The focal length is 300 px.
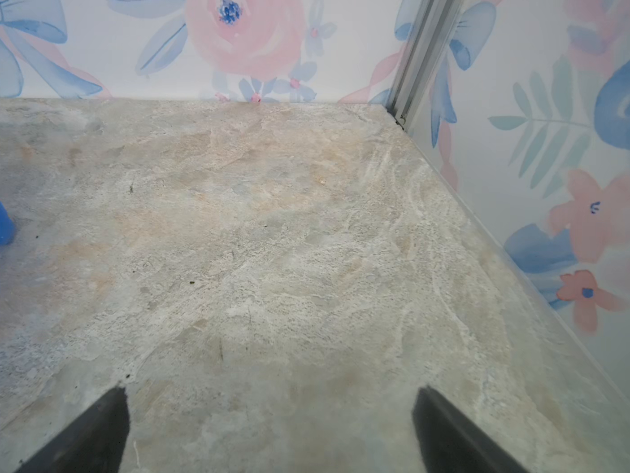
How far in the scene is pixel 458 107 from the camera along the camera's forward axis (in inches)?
15.85

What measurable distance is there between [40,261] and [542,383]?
342 mm

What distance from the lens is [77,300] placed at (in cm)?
17.9

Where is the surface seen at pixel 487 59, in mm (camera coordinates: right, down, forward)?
(188, -184, 359)

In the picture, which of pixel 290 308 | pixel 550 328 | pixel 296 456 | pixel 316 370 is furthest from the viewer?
pixel 550 328

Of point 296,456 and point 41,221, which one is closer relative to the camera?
point 296,456

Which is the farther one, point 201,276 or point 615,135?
point 615,135

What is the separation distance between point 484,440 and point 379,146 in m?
0.323

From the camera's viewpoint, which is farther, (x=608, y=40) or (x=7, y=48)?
(x=7, y=48)

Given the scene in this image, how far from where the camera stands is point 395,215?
29.0 centimetres

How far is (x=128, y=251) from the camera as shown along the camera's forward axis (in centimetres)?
20.9

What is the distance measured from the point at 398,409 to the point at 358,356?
33mm

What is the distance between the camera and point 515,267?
348 millimetres

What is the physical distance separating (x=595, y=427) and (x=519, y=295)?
0.082m

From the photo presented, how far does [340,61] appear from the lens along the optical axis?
1.389 ft

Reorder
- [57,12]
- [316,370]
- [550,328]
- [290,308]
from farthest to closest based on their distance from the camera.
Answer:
[57,12] → [550,328] → [290,308] → [316,370]

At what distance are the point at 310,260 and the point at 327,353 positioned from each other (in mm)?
68

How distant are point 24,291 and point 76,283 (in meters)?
0.030

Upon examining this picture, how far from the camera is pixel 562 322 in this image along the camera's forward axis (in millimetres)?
311

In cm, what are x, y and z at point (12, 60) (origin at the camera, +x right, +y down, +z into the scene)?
(-35.3, -19.3, 30.5)

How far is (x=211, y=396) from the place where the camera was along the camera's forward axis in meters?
0.163

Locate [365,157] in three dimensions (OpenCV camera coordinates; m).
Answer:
(0.053, -0.082, 0.345)

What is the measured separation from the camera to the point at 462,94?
0.396 m
